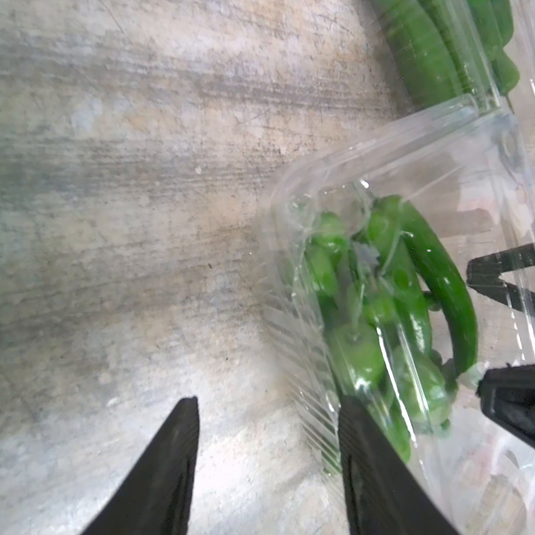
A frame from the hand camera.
- To center the container seen at column 503, row 1 on the gripper's axis, what sideways and vertical motion is required?
- 14.1 cm right, 11.1 cm up
